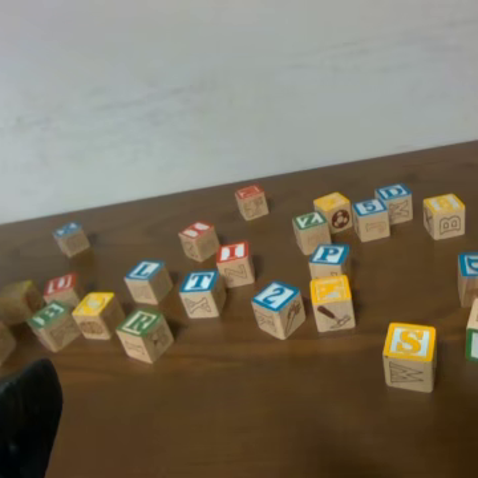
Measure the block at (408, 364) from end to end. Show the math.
Physical size ~ 4.2 cm
Opposite edges: (406, 388), (413, 324)
Size in the image = sqrt((413 - 406)**2 + (388 - 324)**2) = 64 px
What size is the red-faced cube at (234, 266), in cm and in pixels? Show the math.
Physical size ~ 4.1 cm
Opposite edges: (230, 244), (239, 286)
Size in the image = sqrt((239 - 230)**2 + (286 - 244)**2) = 43 px
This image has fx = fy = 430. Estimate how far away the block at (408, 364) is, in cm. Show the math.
Depth = focal length * physical size / size in the image = 430 * 4.2 / 64 = 28.2 cm
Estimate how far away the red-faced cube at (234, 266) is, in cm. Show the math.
Depth = focal length * physical size / size in the image = 430 * 4.1 / 43 = 41.0 cm
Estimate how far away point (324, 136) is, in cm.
59.6
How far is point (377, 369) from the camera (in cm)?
30.0
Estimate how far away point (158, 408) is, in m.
0.31
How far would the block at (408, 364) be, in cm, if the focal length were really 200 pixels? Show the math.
Depth = focal length * physical size / size in the image = 200 * 4.2 / 64 = 13.1 cm
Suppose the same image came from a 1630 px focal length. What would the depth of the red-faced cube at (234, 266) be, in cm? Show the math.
Depth = focal length * physical size / size in the image = 1630 * 4.1 / 43 = 155.4 cm
